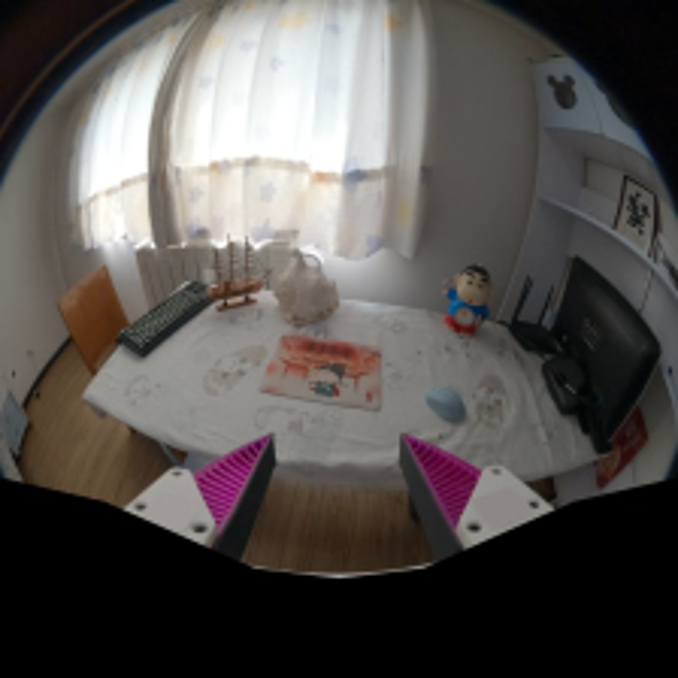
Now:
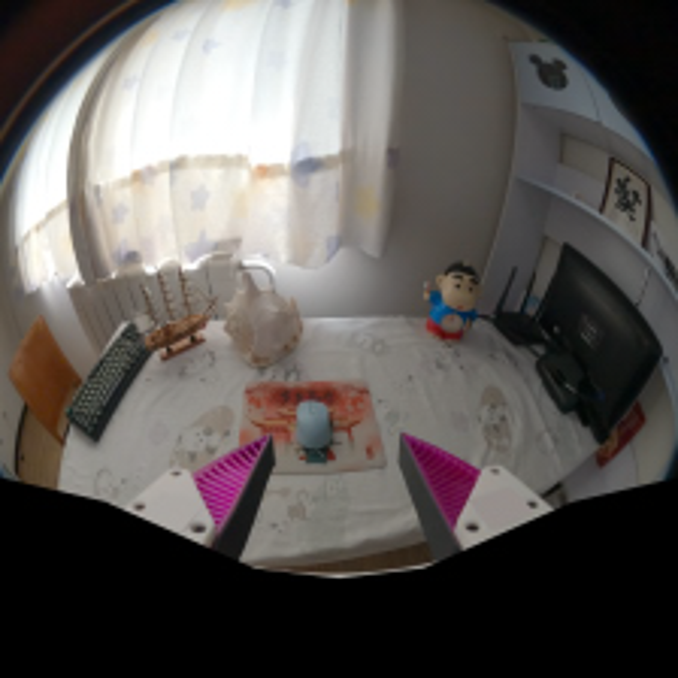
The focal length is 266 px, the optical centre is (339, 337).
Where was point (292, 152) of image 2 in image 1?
[344, 164]
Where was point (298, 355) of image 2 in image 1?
[329, 322]
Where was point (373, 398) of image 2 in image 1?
[383, 360]
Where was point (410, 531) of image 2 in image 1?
[388, 467]
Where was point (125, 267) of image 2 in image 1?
[195, 240]
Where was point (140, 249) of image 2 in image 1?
[211, 227]
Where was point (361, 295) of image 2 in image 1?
[396, 293]
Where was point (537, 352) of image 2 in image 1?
[545, 357]
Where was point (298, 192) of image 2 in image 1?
[347, 196]
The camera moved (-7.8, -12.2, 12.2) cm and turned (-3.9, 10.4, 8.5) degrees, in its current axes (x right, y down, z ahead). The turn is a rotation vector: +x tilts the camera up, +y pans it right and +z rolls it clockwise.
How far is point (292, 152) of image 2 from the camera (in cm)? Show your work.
Match in image 1: (344, 164)
Lens distortion: too large to triangulate
Depth by eye ≈ 55.2 cm
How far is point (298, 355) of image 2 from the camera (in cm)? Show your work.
Match in image 1: (329, 322)
Lens distortion: small
With the camera's turn undone = (329, 322) rotated by (3.9, -10.4, -8.5) degrees = (276, 309)
Disparity in y = 309 − 355 = -46 px
Pixels from centre = 309 − 337 = -28 px
Depth = (focal length × move down − pixels from centre × move ahead) ÷ disparity = (266 × (-12.2) − (-28) × 12.2) ÷ (-46) = (-3245.2 − (-341.6)) ÷ (-46) = -2903.6 ÷ (-46) = 63.1 cm
